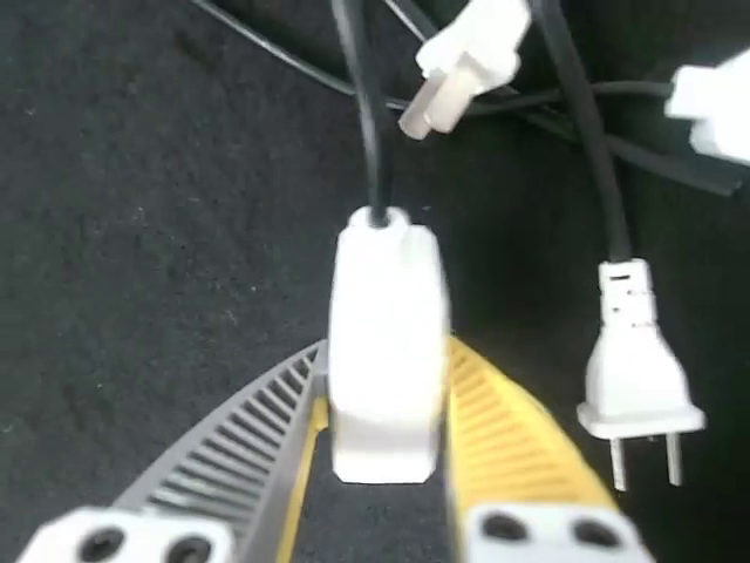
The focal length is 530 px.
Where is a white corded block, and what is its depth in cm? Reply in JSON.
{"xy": [388, 292], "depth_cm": 9.9}
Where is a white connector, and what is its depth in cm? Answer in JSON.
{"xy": [386, 339], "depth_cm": 9.9}
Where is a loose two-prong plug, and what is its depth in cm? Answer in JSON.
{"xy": [639, 392], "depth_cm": 11.7}
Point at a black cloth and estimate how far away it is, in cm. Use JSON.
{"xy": [141, 210], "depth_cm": 14.3}
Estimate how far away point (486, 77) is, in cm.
10.9
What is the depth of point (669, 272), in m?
0.125
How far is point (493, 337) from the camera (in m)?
0.133
